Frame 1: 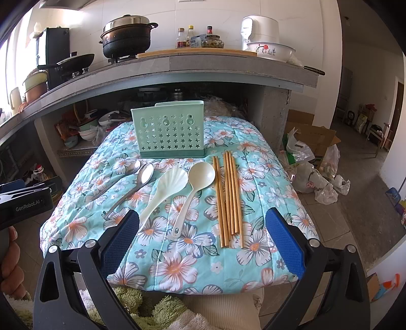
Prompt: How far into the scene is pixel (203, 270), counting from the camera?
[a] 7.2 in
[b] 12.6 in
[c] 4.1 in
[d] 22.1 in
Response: [a]

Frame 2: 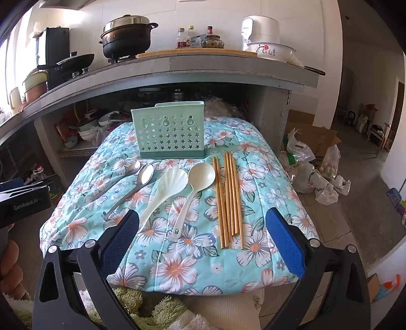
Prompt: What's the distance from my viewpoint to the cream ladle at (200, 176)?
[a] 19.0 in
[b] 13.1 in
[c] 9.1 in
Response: [b]

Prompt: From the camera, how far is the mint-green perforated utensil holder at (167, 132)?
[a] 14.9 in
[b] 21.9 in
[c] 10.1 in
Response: [a]

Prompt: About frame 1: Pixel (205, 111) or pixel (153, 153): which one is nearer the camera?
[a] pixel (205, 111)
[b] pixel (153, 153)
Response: [b]

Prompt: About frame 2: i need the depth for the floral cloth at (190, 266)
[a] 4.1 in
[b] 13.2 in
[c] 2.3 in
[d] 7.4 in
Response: [d]

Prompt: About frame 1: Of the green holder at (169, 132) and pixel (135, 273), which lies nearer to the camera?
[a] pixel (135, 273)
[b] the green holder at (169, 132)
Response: [a]

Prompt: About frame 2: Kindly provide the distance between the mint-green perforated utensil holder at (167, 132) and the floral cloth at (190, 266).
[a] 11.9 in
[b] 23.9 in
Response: [a]

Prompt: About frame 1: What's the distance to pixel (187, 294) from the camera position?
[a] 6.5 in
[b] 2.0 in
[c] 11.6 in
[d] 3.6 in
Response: [a]

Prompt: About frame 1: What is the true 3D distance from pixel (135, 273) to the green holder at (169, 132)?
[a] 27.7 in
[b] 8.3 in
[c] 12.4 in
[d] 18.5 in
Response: [c]

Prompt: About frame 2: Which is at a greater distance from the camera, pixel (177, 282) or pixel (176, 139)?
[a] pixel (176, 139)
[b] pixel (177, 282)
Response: [a]

